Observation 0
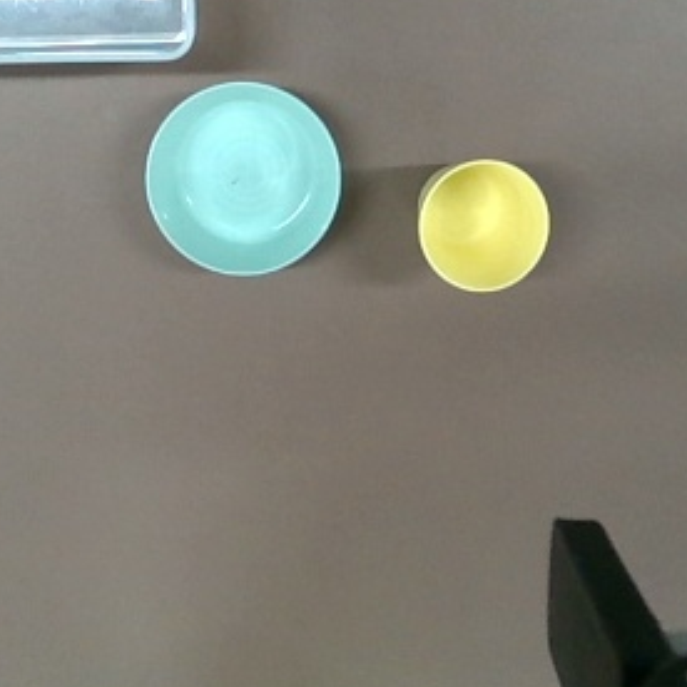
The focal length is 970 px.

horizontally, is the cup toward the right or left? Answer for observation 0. right
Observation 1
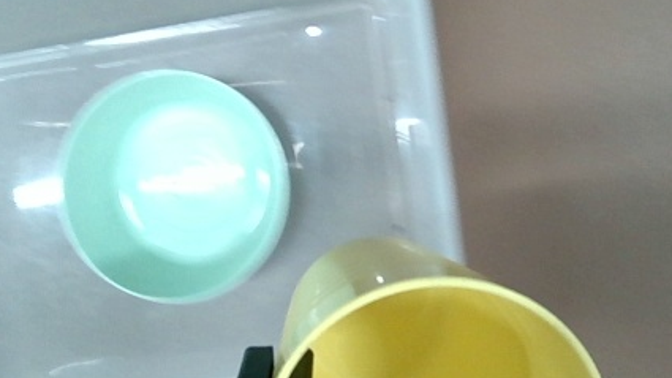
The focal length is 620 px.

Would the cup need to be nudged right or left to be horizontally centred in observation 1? right
